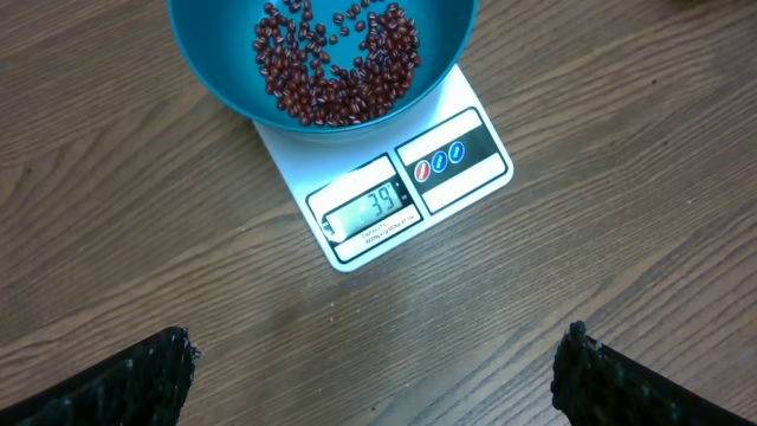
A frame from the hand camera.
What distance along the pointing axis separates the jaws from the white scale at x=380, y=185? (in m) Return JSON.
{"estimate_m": 0.186}
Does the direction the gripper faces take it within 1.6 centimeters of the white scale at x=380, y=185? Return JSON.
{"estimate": false}
